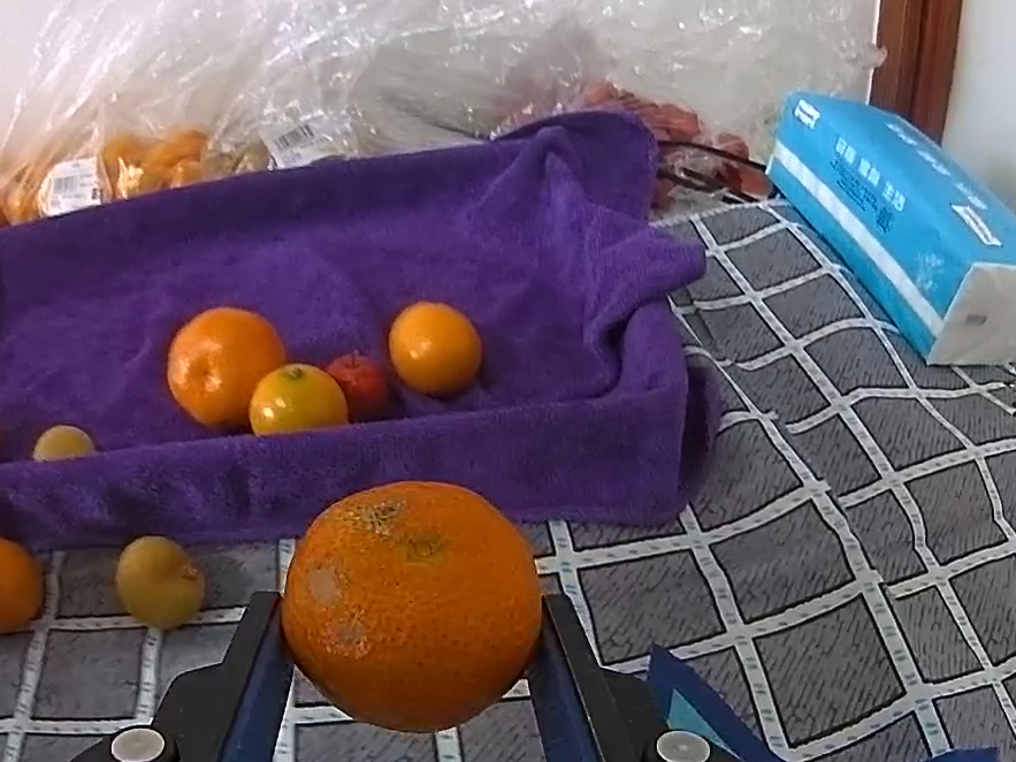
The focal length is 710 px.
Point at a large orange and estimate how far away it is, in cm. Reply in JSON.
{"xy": [412, 604], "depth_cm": 9.8}
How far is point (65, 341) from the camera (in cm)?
31.4
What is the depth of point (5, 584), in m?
0.193
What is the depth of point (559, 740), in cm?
8.8
